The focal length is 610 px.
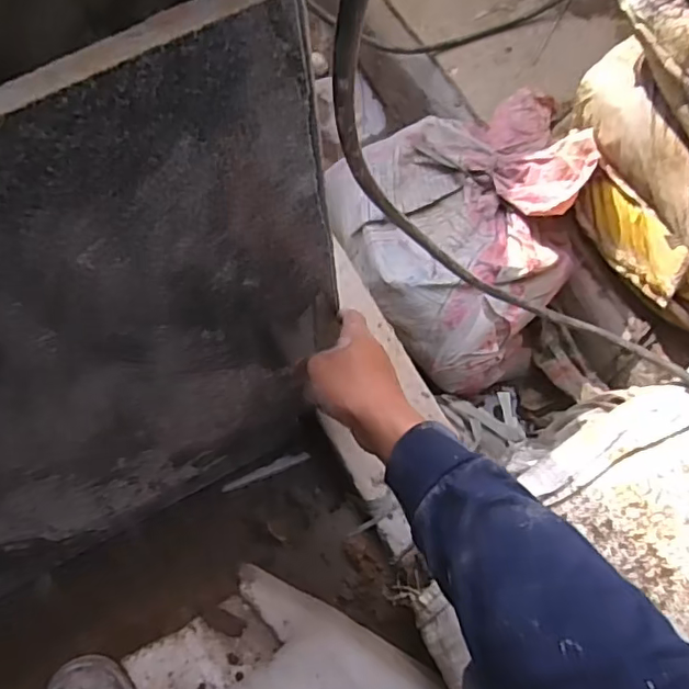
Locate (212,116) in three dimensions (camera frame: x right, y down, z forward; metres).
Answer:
(-0.063, -0.107, 0.293)

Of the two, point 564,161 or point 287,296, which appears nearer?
point 287,296

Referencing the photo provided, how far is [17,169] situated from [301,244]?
0.194 meters

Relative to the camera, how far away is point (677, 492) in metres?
0.519

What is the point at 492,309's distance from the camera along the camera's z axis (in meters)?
0.789

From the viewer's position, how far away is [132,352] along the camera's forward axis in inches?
16.80

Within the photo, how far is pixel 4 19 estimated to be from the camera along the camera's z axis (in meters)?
0.270

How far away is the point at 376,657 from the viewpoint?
1.926 feet

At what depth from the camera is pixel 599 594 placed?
309 millimetres

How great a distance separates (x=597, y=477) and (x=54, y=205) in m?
0.477

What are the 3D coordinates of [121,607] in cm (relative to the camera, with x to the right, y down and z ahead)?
(-26.6, 31.3, 70.8)

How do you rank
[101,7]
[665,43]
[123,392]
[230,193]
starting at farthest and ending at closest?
[665,43] → [123,392] → [230,193] → [101,7]

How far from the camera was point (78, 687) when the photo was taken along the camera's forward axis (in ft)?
1.914

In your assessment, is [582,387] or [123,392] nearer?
[123,392]

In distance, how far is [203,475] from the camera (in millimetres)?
720

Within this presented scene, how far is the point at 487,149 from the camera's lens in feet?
2.925

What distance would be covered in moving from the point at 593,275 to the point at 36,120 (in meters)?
0.756

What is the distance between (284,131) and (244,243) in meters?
0.085

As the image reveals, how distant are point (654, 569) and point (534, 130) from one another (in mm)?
629

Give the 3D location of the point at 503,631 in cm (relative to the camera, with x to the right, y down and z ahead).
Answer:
(8.4, 15.2, 31.8)

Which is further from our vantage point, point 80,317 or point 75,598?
point 75,598

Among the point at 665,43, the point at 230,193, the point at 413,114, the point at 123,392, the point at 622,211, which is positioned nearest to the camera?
the point at 230,193

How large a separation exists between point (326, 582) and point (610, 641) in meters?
0.458
